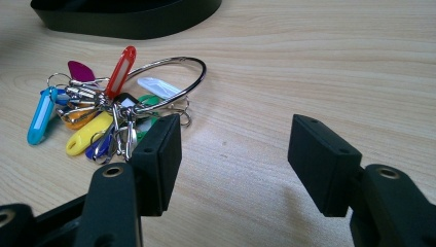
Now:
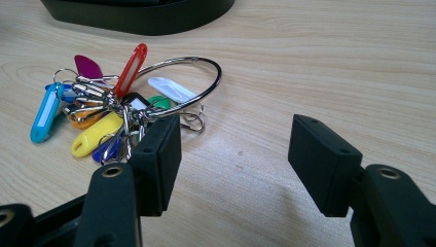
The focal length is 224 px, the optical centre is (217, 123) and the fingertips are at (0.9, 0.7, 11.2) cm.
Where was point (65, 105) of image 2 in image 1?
[59, 107]
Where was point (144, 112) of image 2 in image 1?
[132, 109]
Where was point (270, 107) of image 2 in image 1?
[254, 99]
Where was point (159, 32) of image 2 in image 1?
[149, 35]
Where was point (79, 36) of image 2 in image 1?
[73, 44]
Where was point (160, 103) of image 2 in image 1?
[149, 100]
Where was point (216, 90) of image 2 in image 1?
[201, 86]
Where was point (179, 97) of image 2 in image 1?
[167, 94]
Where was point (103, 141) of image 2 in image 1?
[95, 139]
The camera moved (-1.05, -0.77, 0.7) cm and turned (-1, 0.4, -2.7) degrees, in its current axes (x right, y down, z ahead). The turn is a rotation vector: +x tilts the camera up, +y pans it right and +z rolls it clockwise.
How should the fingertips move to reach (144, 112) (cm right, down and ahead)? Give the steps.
Match in image 1: (132, 109)
Lens distortion: small
Without the rotation = (132, 109) rotated by (1, -0.4, 2.7) degrees = (131, 101)
Disparity in x = 131 - 144 = -13 px
Pixels from centre = 131 - 217 = -86 px
Depth = (focal length * move right - pixels from centre * move ahead) / disparity = (224 * (-1.05) - (-86) * 0.7) / (-13) = (-235.2 - (-60.2)) / (-13) = -175 / (-13) = 13.5 cm
Right of the camera = (x - centre x) * depth / focal length = (144 - 217) * 13.5 / 224 = -4.4 cm
Down from the camera = (y - centre y) * depth / focal length = (112 - 123) * 13.5 / 224 = -0.7 cm
Offset = (right, down, depth) - fingertips = (-4.4, -0.7, 13.5) - (0.9, 0.7, 11.2) = (-5.3, -1.4, 2.3) cm
Between the fingers? no
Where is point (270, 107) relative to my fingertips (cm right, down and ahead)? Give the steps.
Match in image 1: (254, 99)
Lens distortion: small
Without the rotation = (254, 99) rotated by (1, -0.4, 2.7) degrees = (254, 97)
Disparity in x = 254 - 270 = -16 px
Pixels from centre = 254 - 217 = 37 px
Depth = (focal length * move right - pixels from centre * move ahead) / disparity = (224 * (-1.05) - 37 * 0.7) / (-16) = (-235.2 - 25.9) / (-16) = -261.1 / (-16) = 16.3 cm
Right of the camera = (x - centre x) * depth / focal length = (270 - 217) * 16.3 / 224 = 3.9 cm
Down from the camera = (y - centre y) * depth / focal length = (107 - 123) * 16.3 / 224 = -1.2 cm
Offset = (right, down, depth) - fingertips = (3.9, -1.2, 16.3) - (0.9, 0.7, 11.2) = (3.0, -1.9, 5.1) cm
Between the fingers? no
